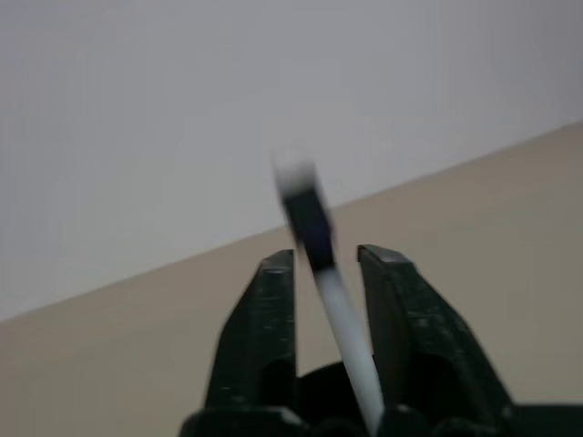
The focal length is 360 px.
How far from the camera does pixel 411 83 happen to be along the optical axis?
59.1 cm

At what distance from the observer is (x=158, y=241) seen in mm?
585

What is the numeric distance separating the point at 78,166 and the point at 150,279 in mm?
200

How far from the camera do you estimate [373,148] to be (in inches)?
24.12

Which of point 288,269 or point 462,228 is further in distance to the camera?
point 462,228

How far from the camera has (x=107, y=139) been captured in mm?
524

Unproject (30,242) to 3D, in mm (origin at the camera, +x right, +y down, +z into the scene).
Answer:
(-402, 36, 548)

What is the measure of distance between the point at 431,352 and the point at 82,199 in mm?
592

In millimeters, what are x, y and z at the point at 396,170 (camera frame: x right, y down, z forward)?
(185, -86, 635)

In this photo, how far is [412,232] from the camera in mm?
468

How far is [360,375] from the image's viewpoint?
105 millimetres

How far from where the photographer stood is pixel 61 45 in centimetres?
47.8

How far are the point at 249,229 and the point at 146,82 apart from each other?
10.69 inches

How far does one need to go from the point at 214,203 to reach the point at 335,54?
11.86 inches

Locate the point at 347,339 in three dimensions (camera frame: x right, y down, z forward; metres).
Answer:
(0.017, 0.037, 0.111)

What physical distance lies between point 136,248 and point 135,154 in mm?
152

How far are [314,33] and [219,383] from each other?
1.870 ft

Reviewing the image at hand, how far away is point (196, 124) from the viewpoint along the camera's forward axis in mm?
542

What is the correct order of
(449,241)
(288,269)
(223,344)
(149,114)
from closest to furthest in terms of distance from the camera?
1. (223,344)
2. (288,269)
3. (449,241)
4. (149,114)

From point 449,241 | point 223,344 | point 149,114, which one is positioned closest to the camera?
point 223,344

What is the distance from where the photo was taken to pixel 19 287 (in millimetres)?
564

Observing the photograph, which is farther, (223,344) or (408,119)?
(408,119)

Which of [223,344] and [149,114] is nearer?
[223,344]
